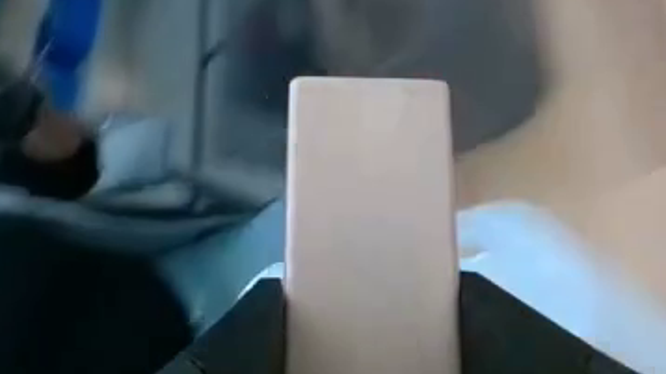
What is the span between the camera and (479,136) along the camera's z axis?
26.7 cm

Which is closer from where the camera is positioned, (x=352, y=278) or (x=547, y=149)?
(x=352, y=278)

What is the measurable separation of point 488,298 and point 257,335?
3.7cm

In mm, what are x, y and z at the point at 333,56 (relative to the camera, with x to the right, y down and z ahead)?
(0, -79, 368)

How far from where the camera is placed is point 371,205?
0.338 feet

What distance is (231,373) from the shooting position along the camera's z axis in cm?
6.8

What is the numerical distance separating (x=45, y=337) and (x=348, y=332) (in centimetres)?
53.8

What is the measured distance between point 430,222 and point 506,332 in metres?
0.026

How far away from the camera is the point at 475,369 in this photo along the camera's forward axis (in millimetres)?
87

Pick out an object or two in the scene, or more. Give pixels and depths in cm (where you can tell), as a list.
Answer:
- tan block (367,233): 10.2 cm
- white tray (542,280)

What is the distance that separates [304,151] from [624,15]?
0.583 ft

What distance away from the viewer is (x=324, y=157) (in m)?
0.106

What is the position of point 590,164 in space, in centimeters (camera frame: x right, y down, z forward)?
(9.3, -0.8, 22.4)

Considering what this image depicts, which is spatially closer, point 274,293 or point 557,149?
point 274,293

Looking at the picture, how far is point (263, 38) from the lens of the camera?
0.383 meters

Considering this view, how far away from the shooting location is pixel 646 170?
20.8 centimetres

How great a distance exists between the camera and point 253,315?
0.281ft

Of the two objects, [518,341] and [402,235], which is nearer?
[518,341]
